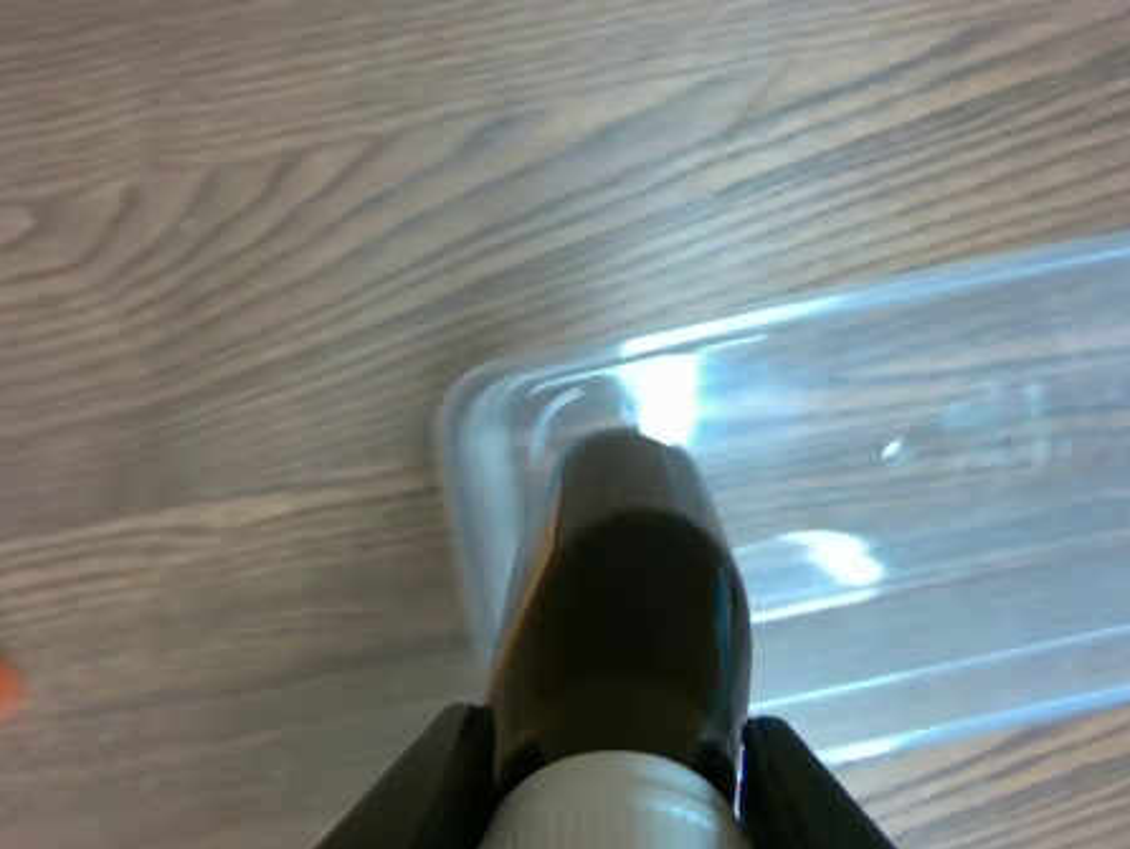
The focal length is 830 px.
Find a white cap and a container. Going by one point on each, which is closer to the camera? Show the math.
White cap: at (614, 837), depth ≈ 7.1 cm
Container: at (1052, 452), depth ≈ 33.0 cm
Comparison: 7.1 < 33.0
Closer: white cap
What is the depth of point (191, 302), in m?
0.309
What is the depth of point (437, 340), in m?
0.315
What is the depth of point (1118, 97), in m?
0.314
